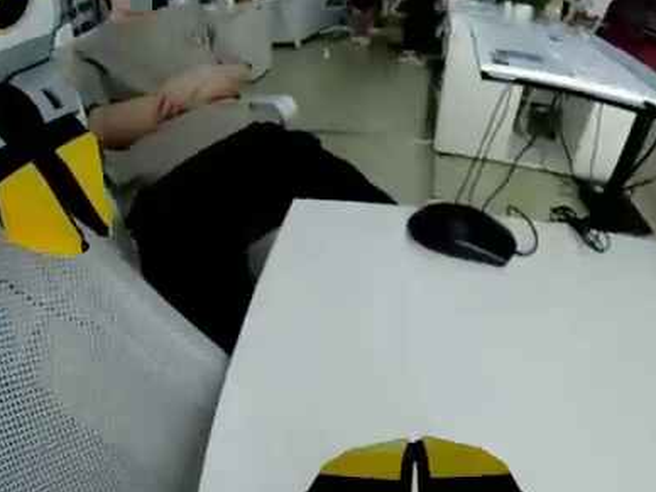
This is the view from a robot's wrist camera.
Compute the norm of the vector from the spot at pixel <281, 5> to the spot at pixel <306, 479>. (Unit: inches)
180.8
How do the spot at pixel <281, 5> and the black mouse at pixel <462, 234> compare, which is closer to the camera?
black mouse at pixel <462, 234>
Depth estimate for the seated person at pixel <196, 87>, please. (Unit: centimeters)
76.3
